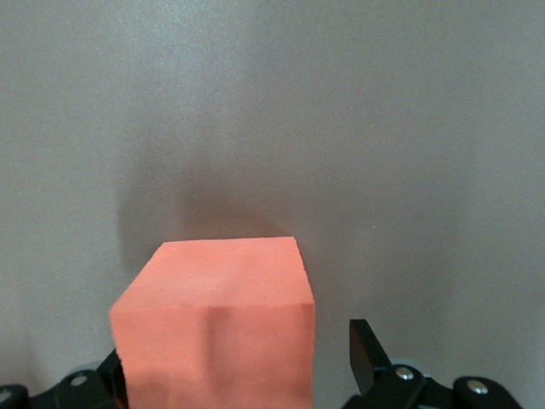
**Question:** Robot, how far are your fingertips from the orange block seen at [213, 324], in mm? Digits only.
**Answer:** 71

